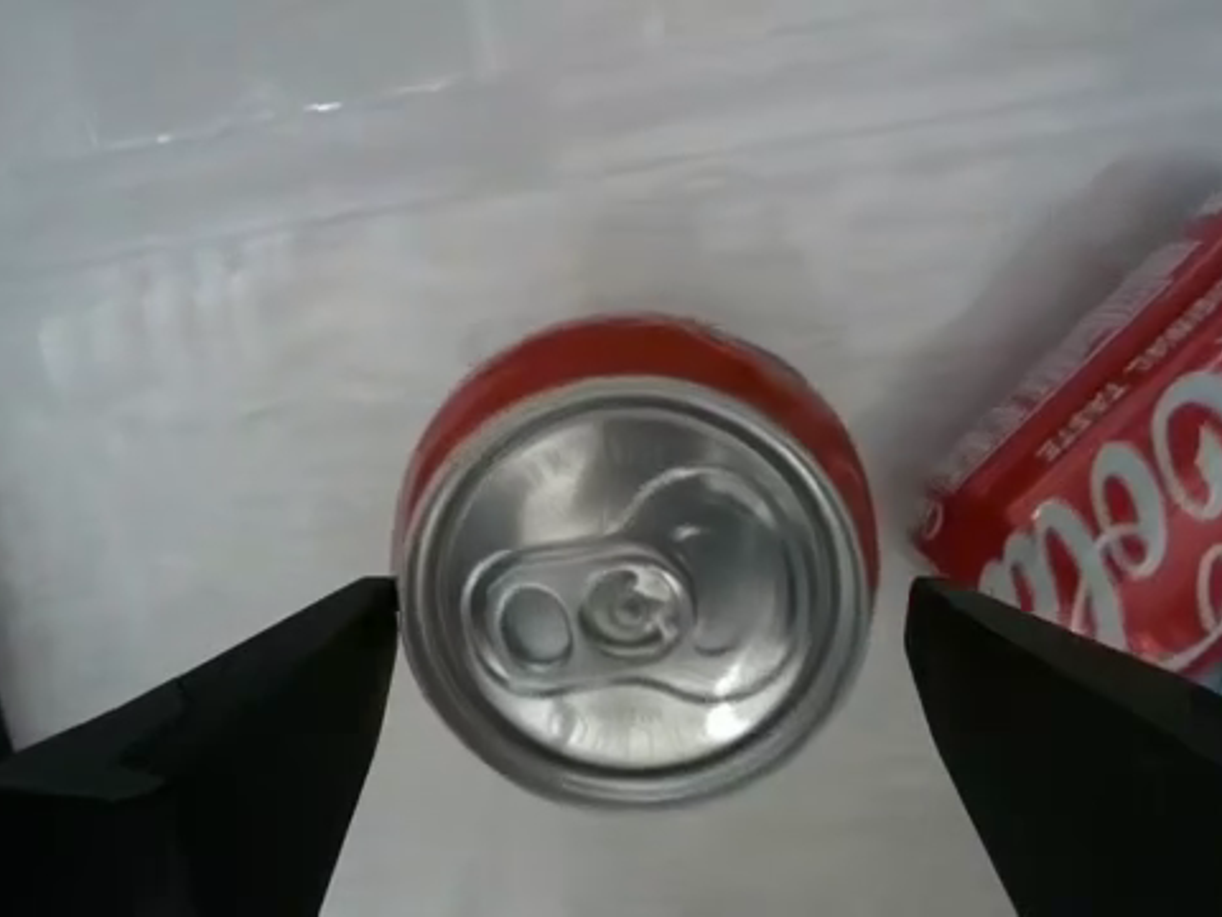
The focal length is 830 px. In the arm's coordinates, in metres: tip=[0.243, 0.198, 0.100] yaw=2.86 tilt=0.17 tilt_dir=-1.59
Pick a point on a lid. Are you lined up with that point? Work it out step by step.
Lid: pixel (635, 592)
Going straight down, the gripper lands at: (645, 610)
Offset right in the picture ≈ -0.002 m
Offset up in the picture ≈ 0.006 m
Picture right, in the arm's axes = (cos(yaw), sin(yaw)) = (cos(2.86), sin(2.86)) = (-0.961, 0.278)
Picture up, in the arm's axes = (-sin(yaw), cos(yaw)) = (-0.278, -0.961)
Move = offset right · picture right + offset up · picture up = -0.002 · (-0.961, 0.278) + 0.006 · (-0.278, -0.961) = (0.000, -0.006) m
New position = tip + move = (0.243, 0.198) + (0.000, -0.006) = (0.243, 0.192) m
Distance to move = √(0.000² + (-0.006)²) = 0.006 m
Lined up (within 0.02 m)? 0.006 < 0.02, so yes
